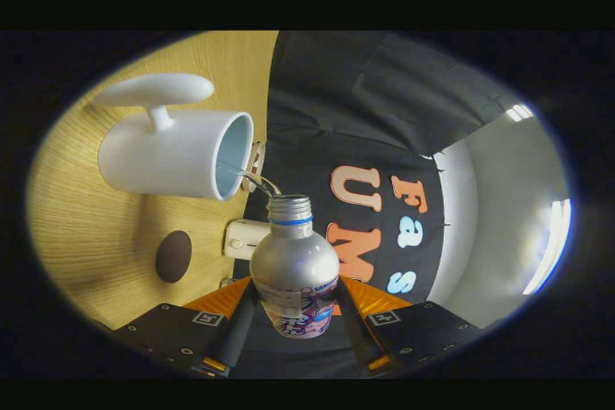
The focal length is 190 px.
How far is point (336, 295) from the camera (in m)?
0.128
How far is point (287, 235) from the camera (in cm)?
11.4
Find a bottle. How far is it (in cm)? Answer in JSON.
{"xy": [295, 263], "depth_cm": 10.8}
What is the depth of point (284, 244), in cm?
11.4
